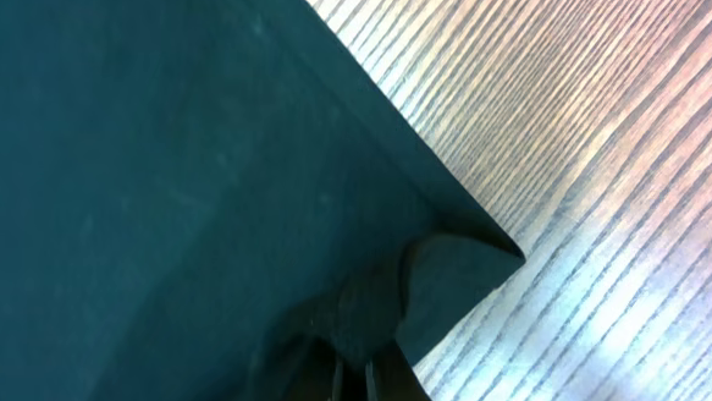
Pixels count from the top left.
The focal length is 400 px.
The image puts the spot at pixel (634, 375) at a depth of 7.7 inches.
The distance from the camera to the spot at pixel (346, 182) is 7.5 inches.
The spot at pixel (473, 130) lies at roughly 7.6 inches from the camera.
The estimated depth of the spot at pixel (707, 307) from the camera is 7.4 inches.
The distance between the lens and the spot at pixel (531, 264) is 7.7 inches.
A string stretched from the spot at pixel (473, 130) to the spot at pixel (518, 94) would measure 1.0 inches.
